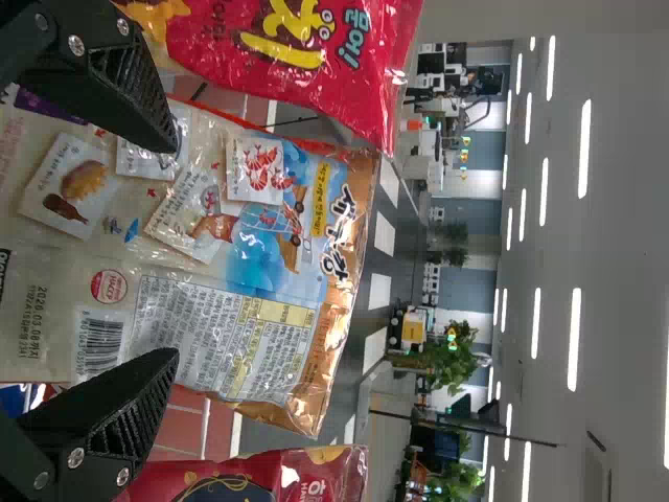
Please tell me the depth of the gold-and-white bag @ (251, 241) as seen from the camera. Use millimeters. 205 mm
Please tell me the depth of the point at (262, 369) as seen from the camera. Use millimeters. 212 mm
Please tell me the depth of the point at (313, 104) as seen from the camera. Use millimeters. 220 mm
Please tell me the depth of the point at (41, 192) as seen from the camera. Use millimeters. 173 mm
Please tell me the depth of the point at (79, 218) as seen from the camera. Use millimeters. 177 mm
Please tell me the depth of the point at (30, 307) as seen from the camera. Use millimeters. 172 mm
